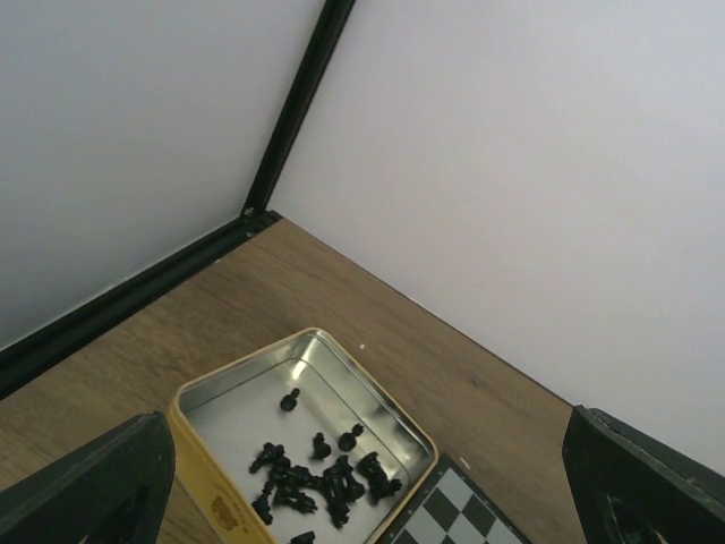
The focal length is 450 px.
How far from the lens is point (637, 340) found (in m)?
0.66

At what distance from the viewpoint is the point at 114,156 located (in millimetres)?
389

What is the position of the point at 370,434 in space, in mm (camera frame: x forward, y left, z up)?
(463, -4, -166)

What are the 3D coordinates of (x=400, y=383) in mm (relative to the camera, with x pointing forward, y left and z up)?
(552, -41, -134)

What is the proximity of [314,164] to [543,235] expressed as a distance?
0.36 meters

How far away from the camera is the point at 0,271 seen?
0.35 m

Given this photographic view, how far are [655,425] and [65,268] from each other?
845 mm

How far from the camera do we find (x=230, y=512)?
0.31 meters

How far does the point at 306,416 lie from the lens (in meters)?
0.44

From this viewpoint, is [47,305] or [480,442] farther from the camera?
[480,442]

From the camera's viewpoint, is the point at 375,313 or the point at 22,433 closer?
the point at 22,433

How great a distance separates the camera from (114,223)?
445 millimetres

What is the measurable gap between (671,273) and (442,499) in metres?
0.45

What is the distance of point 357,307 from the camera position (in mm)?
631

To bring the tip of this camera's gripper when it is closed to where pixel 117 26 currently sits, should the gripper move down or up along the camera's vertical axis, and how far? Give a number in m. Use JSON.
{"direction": "up", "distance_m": 0.213}

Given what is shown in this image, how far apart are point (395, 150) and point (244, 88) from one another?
0.758 ft

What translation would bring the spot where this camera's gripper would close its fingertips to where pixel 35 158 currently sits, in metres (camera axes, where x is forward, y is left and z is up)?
(0.220, 0.238, 0.119)

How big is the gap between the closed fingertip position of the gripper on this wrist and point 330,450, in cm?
34.5

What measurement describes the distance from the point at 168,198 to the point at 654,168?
0.60 meters

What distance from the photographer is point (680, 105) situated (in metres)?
0.53

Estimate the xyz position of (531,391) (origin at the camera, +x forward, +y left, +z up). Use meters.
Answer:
(0.679, -0.253, -0.178)

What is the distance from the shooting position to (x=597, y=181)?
0.59 metres

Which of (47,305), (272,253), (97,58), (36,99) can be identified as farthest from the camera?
(272,253)

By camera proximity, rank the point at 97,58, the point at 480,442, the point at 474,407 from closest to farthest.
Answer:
the point at 97,58, the point at 480,442, the point at 474,407

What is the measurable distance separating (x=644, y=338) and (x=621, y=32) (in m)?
0.42

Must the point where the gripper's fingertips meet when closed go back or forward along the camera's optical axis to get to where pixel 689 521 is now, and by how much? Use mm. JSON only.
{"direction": "back", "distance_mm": 35}

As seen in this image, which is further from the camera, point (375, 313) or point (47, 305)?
point (375, 313)
